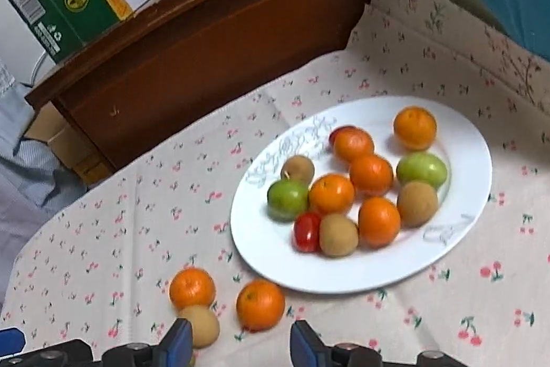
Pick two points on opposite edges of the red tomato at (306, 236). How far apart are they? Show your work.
Actual size: about 2.7 cm
Opposite edges: (305, 252), (308, 212)
Size in the image = sqrt((308 - 305)^2 + (252 - 212)^2) = 40 px
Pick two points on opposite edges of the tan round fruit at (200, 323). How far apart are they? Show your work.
Actual size: about 2.8 cm
Opposite edges: (192, 306), (211, 344)
Size in the image = sqrt((211 - 192)^2 + (344 - 306)^2) = 42 px
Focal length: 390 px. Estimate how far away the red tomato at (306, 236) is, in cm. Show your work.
Distance from the camera = focal length * actual size / size in the image = 390 * 2.7 / 40 = 26.3 cm
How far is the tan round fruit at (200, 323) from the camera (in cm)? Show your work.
Distance from the camera = focal length * actual size / size in the image = 390 * 2.8 / 42 = 26.0 cm
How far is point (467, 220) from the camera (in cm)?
20.5
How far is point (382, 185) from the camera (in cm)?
25.1
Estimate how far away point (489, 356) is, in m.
0.16
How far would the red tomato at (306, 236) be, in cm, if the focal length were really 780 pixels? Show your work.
Distance from the camera = focal length * actual size / size in the image = 780 * 2.7 / 40 = 52.6 cm
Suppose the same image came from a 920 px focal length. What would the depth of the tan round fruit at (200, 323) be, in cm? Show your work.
Distance from the camera = focal length * actual size / size in the image = 920 * 2.8 / 42 = 61.3 cm
